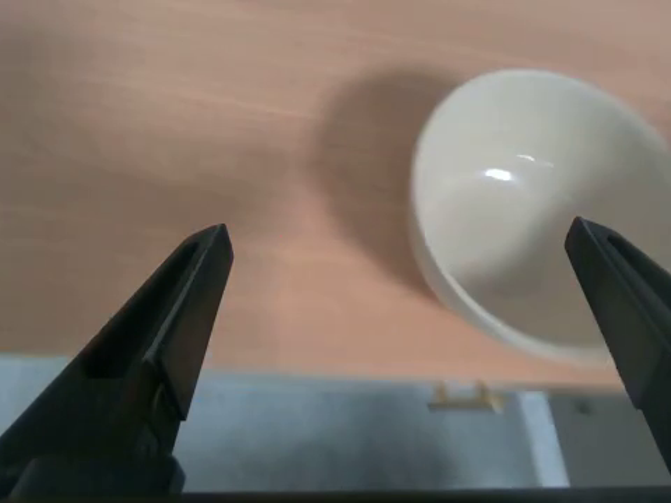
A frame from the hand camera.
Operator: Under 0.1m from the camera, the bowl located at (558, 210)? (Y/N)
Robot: N
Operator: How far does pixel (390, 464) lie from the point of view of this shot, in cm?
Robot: 93.6cm
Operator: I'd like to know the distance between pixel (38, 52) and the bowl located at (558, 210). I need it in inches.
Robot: 11.6in
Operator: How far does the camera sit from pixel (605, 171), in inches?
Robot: 9.2in
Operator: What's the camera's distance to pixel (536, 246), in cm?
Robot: 25.6cm
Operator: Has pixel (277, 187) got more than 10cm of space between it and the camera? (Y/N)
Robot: Y
